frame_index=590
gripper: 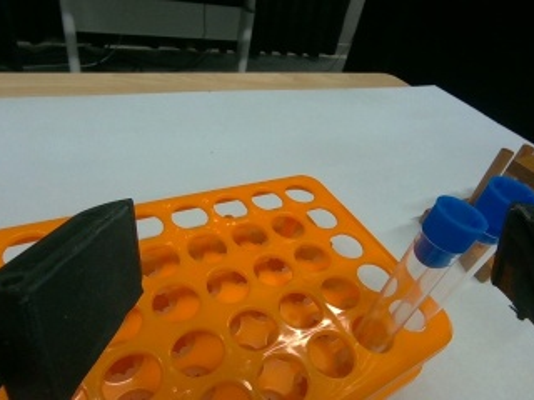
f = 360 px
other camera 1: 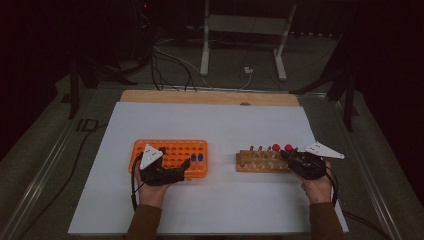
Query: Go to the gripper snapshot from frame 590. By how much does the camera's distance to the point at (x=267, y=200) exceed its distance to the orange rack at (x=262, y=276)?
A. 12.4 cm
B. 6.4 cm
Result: B
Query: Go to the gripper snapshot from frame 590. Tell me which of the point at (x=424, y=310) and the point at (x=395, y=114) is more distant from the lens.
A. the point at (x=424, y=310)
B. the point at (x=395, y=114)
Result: B
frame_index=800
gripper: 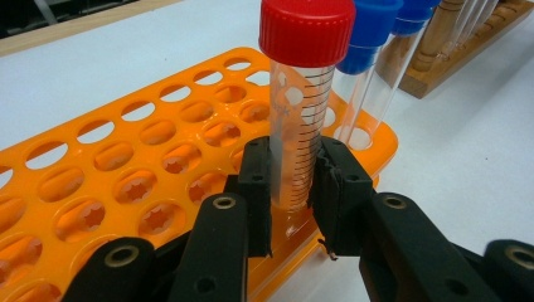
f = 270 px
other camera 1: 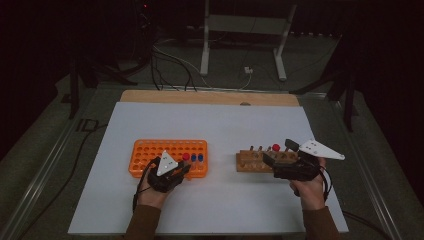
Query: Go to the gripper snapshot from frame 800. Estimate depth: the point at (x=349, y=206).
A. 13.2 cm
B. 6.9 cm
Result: B
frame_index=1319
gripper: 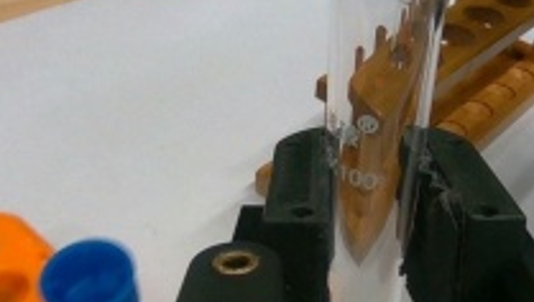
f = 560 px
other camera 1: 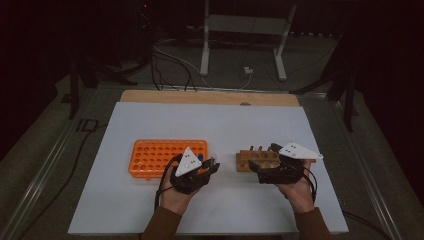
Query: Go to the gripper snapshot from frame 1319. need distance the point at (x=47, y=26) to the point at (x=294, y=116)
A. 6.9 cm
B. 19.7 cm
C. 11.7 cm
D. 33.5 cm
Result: B
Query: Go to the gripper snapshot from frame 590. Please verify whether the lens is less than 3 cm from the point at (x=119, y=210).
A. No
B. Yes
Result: A
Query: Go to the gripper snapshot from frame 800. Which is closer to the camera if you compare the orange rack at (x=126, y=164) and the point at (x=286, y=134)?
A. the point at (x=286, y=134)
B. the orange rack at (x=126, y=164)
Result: A
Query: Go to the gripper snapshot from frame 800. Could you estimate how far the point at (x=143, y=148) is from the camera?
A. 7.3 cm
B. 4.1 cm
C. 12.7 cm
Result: C
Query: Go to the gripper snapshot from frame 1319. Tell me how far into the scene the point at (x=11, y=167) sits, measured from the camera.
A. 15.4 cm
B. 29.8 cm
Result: B
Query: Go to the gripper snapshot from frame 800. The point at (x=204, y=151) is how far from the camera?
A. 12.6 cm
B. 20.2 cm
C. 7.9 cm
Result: A
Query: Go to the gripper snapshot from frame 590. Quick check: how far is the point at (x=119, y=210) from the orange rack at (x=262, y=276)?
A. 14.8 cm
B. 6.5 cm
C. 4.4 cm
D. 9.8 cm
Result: D
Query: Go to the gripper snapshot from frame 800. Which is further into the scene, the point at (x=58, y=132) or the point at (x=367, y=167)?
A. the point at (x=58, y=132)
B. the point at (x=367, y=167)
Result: A
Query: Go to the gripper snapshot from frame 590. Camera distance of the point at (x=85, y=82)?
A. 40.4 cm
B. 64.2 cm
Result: A
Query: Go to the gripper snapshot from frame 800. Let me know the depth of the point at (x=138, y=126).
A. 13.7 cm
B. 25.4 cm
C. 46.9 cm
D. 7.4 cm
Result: A
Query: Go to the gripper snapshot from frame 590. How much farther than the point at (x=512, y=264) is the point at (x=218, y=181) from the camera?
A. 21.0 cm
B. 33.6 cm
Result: A
